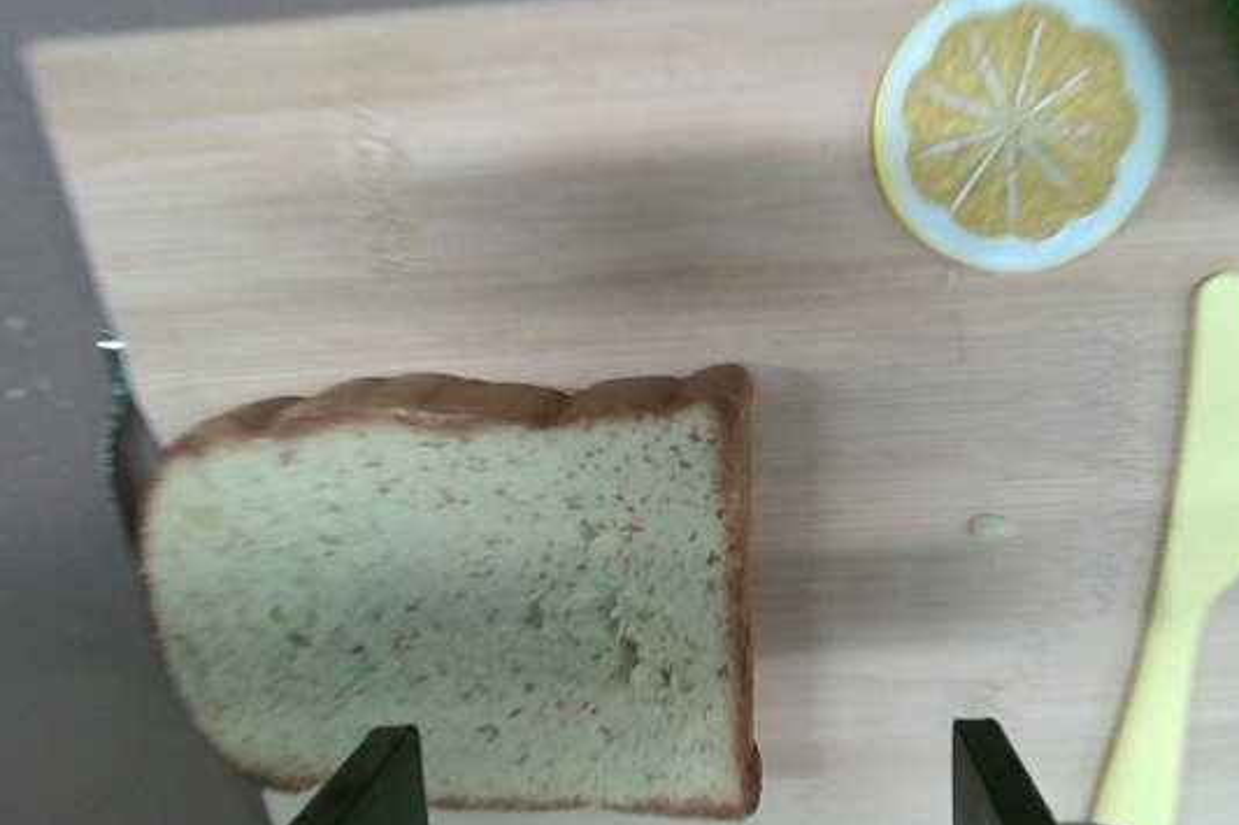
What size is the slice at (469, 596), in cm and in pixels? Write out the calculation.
Real size ≈ 14.3 cm
Endpoints: (150, 602), (748, 591)
Size in pixels = √((748 - 150)² + (602 - 591)²) = 598 px
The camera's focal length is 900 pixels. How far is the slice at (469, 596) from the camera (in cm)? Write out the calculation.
Depth = focal length × real size / size in pixels = 900 × 14.3 / 598 = 21.5 cm
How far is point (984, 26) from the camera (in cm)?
17.8
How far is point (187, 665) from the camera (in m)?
0.219
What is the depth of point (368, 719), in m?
0.223
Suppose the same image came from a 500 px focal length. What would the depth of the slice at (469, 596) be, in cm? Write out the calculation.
Depth = focal length × real size / size in pixels = 500 × 14.3 / 598 = 12.0 cm
